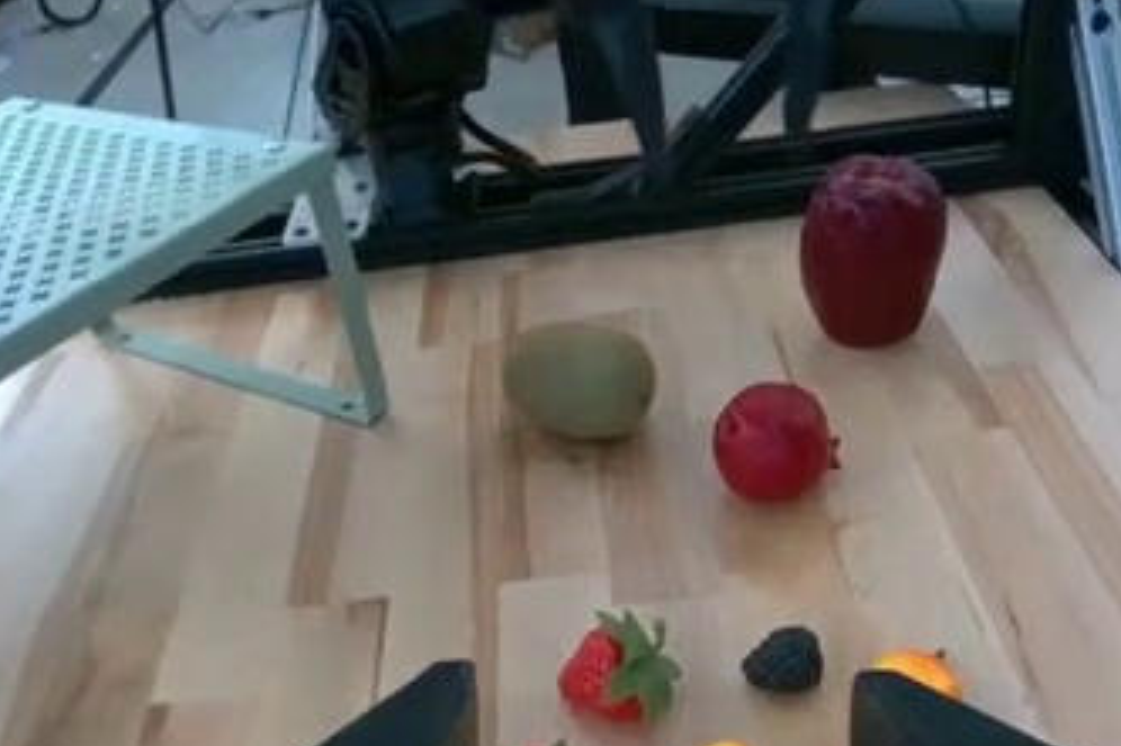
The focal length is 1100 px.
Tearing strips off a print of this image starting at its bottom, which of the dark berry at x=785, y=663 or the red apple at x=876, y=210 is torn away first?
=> the dark berry
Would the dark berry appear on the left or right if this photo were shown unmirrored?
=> right
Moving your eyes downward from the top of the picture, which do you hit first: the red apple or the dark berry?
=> the red apple
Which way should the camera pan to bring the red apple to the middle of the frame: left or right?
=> right
